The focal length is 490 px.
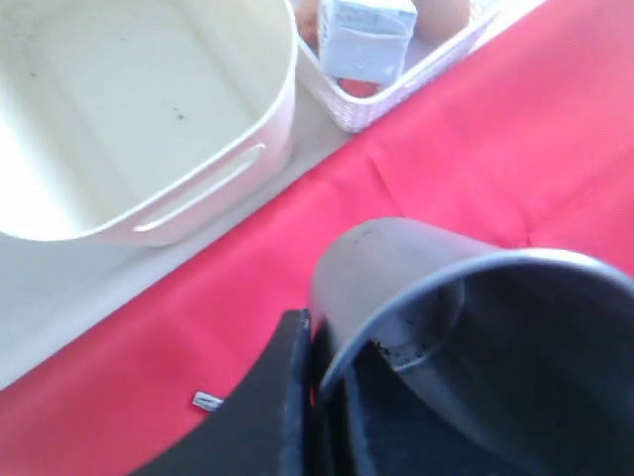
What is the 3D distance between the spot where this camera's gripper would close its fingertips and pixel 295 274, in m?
0.226

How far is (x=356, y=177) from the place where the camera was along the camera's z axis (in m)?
0.351

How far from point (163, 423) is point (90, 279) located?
11.3 cm

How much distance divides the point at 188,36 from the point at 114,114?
0.267 feet

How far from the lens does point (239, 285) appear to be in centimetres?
34.1

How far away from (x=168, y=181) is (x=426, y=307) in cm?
24.6

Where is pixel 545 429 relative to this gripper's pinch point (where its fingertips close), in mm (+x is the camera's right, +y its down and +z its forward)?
(57, 22, 6)

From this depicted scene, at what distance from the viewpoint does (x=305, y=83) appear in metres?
0.352

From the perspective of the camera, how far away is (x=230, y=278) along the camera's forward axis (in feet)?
1.117

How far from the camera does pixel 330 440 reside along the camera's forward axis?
0.086 meters

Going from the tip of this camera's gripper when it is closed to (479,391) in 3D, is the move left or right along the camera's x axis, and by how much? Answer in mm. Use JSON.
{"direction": "right", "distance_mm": 48}

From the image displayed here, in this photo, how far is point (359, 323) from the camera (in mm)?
88

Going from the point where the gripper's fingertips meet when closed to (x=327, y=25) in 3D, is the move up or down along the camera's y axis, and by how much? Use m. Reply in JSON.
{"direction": "up", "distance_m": 0.133}

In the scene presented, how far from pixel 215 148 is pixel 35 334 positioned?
182 millimetres

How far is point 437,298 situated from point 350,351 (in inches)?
3.46

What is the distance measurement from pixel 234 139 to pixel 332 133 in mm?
73

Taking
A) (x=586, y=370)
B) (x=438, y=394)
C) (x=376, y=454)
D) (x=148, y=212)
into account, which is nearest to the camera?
(x=376, y=454)

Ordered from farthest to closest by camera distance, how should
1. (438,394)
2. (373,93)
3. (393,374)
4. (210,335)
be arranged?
(210,335) → (373,93) → (438,394) → (393,374)

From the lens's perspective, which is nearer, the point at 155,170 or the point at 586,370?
the point at 586,370

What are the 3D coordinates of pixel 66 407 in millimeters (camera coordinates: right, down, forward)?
(-164, 126, 326)

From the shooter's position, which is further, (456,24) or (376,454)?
(456,24)

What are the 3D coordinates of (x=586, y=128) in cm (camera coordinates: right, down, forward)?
(20.1, -6.5, 36.3)

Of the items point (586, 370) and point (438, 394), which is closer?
point (586, 370)

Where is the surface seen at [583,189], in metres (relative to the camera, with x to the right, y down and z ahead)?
(0.196, -0.019, 0.358)

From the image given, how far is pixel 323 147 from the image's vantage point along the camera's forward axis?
365mm

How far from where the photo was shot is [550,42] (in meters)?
0.368

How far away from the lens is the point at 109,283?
0.351 meters
